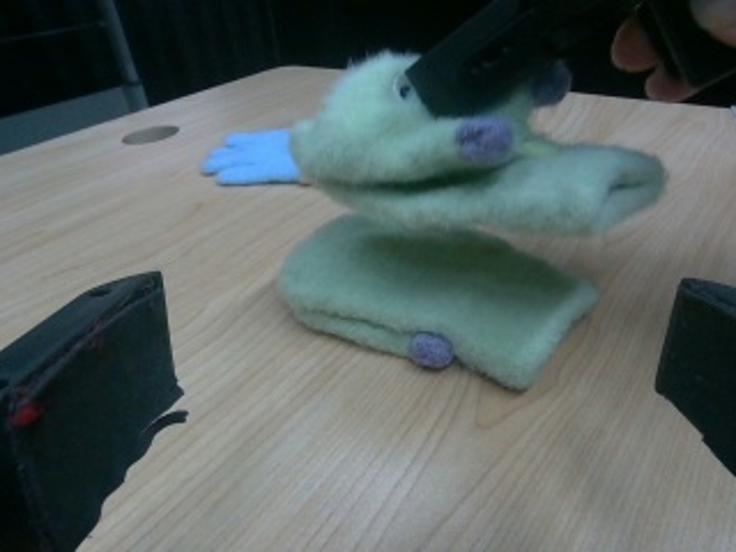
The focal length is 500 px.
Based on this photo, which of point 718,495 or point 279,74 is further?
point 279,74

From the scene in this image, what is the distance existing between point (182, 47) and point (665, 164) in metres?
1.444

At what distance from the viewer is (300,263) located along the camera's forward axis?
0.203 metres

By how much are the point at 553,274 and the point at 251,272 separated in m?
0.137

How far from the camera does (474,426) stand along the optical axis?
0.518ft

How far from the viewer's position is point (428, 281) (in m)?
0.188

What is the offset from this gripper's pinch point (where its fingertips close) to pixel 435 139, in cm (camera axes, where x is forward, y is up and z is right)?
(3.3, 4.6, 1.0)

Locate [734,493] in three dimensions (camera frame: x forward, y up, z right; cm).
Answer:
(13.4, -5.9, 9.9)

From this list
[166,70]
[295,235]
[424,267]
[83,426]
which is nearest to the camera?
[83,426]

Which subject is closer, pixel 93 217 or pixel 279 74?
pixel 93 217

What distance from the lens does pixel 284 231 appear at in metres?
0.274

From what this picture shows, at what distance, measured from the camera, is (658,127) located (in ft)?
1.189

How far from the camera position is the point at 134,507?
14.4 cm

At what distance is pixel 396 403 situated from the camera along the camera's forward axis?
0.168m

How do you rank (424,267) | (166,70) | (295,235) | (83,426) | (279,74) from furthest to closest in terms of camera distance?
(166,70)
(279,74)
(295,235)
(424,267)
(83,426)

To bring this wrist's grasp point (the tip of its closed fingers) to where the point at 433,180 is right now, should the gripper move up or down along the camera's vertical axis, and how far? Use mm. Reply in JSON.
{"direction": "up", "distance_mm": 37}

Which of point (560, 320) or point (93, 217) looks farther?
point (93, 217)

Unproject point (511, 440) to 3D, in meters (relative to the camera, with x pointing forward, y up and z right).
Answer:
(0.153, -0.050, 0.044)

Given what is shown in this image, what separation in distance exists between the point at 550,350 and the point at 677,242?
0.391 feet

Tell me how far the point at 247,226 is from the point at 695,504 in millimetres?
233

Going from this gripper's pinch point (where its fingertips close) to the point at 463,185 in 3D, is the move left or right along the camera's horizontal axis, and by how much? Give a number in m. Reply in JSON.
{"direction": "right", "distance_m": 0.019}

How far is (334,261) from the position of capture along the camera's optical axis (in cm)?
20.1

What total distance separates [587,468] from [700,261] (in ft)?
0.437

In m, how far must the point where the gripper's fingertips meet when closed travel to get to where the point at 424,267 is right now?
0.083

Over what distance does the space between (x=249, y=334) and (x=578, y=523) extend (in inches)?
5.26

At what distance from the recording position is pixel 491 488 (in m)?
0.140

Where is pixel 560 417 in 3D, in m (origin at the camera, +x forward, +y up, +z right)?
(0.159, -0.045, 0.061)
